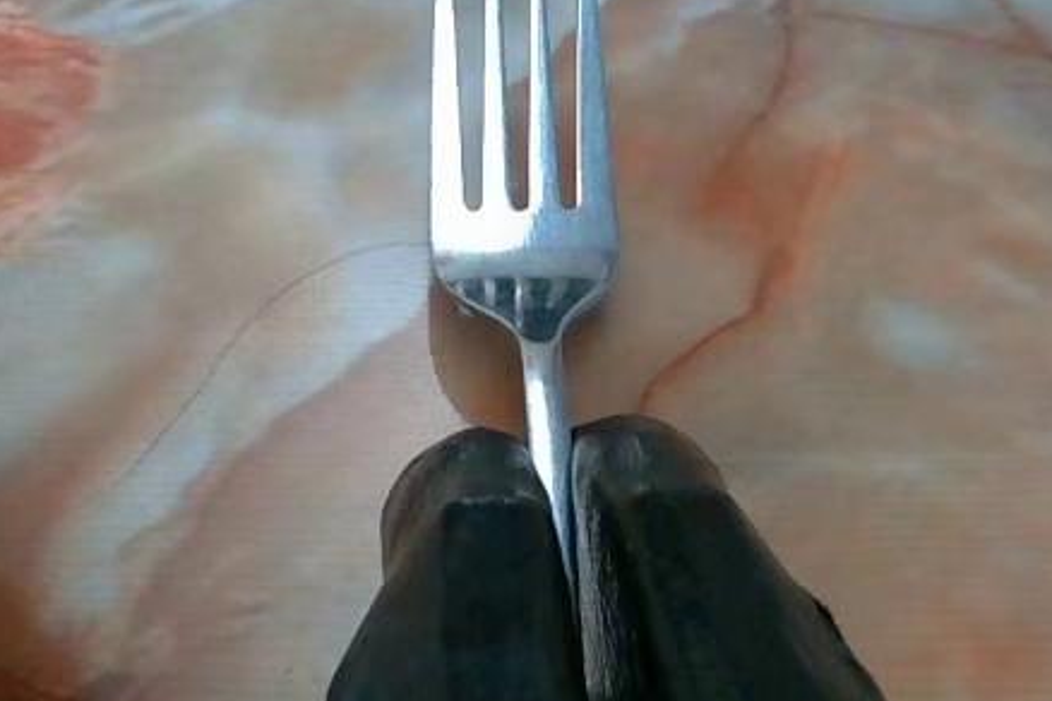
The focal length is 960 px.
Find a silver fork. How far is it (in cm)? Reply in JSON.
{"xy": [529, 267], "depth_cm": 12.7}
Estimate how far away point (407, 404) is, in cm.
11.7
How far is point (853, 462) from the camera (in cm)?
11.5
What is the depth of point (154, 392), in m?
0.121
